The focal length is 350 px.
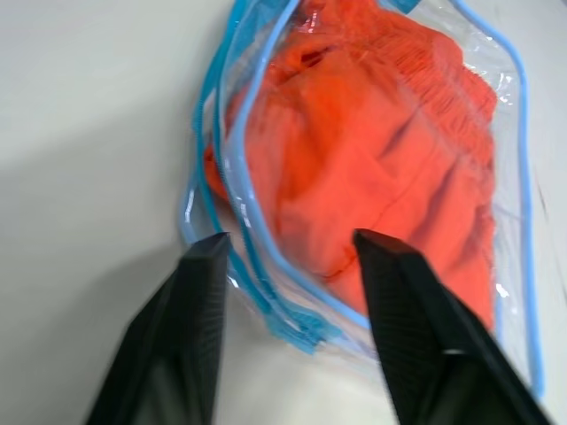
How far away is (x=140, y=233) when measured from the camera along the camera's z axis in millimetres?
123

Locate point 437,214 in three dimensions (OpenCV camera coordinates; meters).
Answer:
(0.072, 0.001, 0.158)

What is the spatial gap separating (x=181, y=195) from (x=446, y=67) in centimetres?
16.6

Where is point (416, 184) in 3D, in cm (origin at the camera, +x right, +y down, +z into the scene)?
(6.2, -1.2, 15.6)

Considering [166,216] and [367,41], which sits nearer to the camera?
[166,216]

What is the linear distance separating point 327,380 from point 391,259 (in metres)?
0.071

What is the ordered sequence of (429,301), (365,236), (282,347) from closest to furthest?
(429,301) → (365,236) → (282,347)

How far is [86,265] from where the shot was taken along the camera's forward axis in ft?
0.363

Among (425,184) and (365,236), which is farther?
(425,184)

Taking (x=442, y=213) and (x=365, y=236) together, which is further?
(x=442, y=213)

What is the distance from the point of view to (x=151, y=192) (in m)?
0.129

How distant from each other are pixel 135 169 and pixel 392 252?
9.7 centimetres

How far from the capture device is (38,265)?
0.104 m

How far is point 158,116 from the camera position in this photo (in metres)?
0.141

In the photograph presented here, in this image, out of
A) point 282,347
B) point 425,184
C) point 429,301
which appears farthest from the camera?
point 425,184

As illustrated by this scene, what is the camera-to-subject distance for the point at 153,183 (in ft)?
0.429

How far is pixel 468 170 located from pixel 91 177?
0.176 metres

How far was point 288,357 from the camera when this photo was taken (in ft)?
0.403

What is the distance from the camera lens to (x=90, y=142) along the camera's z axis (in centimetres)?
12.7

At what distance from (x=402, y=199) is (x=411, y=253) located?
75 mm

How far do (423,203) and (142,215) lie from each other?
11.8 cm

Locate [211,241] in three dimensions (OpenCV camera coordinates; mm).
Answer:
(-19, 9, 103)

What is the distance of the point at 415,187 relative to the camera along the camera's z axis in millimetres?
155
